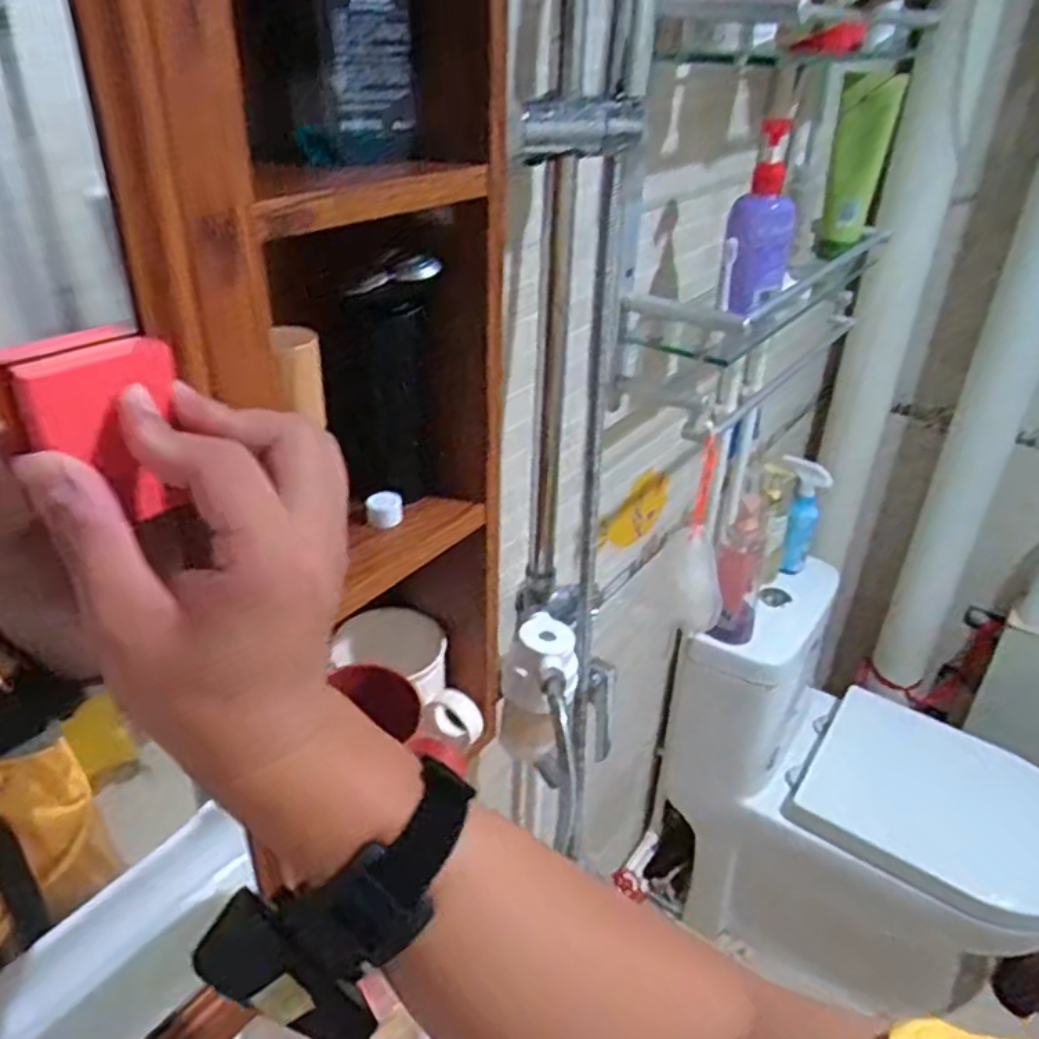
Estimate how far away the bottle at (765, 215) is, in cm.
79.7
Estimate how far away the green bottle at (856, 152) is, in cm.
99.6
